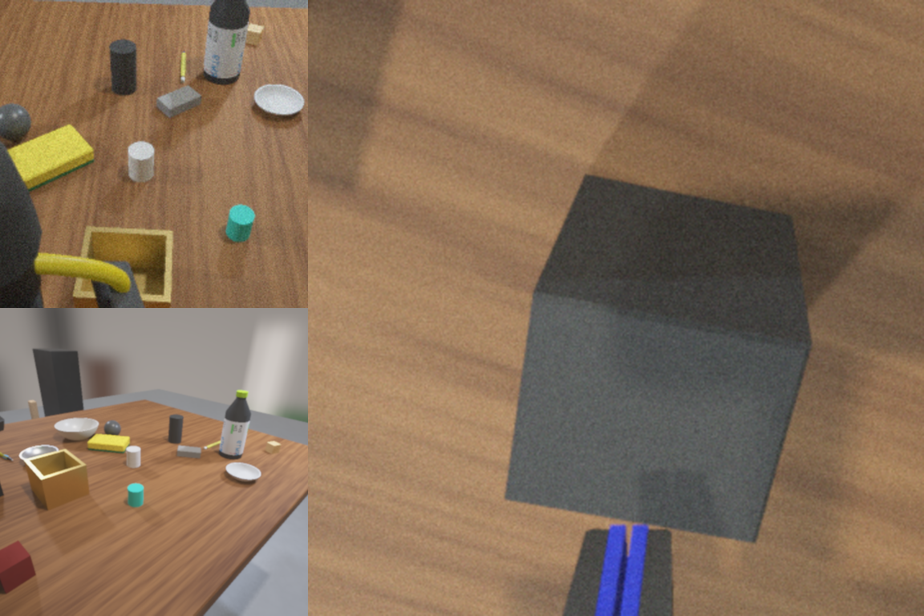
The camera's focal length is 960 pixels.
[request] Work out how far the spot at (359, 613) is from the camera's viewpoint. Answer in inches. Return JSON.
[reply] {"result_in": 8.6}
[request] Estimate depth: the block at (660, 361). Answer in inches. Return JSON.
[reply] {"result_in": 4.9}
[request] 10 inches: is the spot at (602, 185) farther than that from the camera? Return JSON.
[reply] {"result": false}
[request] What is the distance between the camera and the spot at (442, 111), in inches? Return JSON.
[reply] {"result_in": 6.5}
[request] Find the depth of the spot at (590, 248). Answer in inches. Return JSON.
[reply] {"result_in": 5.5}
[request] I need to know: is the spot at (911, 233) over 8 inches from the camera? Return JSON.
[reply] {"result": false}
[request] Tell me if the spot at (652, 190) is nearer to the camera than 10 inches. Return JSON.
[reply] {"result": true}
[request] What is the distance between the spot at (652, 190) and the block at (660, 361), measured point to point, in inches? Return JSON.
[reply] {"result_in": 1.9}
